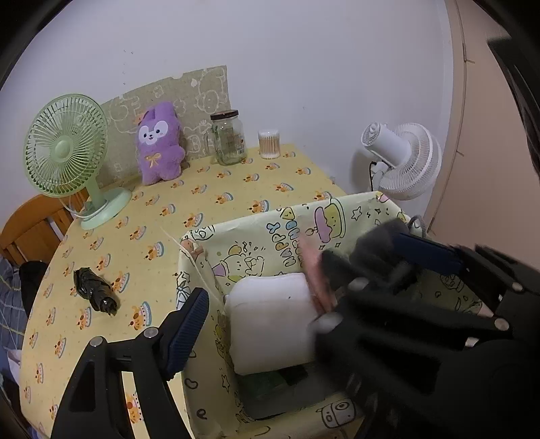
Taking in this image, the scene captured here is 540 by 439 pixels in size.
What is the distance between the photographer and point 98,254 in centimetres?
29.8

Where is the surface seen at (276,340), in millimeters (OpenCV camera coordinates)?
(3, 75, 137)

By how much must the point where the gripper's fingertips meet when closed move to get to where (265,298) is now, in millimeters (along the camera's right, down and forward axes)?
(-5, 16, 34)

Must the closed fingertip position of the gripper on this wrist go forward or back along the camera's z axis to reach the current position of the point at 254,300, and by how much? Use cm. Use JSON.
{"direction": "forward", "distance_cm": 3.3}

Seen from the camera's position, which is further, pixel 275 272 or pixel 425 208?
pixel 425 208

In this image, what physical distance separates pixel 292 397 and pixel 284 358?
0.048 meters

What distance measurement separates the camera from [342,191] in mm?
388

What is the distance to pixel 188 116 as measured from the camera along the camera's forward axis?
0.503 meters

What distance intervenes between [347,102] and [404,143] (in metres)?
0.240

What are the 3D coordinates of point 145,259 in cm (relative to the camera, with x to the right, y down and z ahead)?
(-19.9, 3.8, 28.2)

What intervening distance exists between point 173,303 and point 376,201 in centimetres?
25.8

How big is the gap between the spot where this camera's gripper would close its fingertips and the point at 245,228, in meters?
0.059

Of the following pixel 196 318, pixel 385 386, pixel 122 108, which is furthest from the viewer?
pixel 122 108

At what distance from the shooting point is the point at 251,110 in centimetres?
54.6

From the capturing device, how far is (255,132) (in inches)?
23.35

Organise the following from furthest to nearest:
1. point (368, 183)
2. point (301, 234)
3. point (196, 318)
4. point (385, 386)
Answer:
point (368, 183)
point (301, 234)
point (196, 318)
point (385, 386)

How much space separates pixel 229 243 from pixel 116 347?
0.405 ft

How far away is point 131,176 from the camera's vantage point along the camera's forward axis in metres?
0.546

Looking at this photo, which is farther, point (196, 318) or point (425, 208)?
point (425, 208)

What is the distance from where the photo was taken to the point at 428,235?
3.432ft

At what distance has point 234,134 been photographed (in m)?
0.476

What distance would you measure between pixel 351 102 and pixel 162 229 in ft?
2.317

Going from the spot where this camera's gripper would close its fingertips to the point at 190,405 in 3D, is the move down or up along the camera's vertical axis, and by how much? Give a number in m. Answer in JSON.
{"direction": "down", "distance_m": 0.045}

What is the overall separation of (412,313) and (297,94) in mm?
675

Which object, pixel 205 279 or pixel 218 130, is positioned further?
pixel 218 130

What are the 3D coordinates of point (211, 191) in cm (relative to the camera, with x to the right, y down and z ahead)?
(-12.8, -9.4, 42.2)

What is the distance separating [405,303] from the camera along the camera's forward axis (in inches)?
2.37
